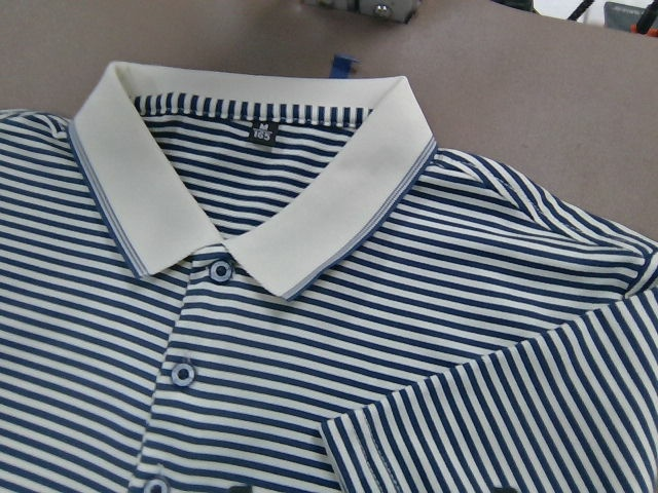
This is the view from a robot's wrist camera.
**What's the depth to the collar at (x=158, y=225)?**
approx. 23.5 centimeters

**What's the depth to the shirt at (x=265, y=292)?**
approx. 22.7 centimeters

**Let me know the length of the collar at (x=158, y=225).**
approx. 16.3 centimeters

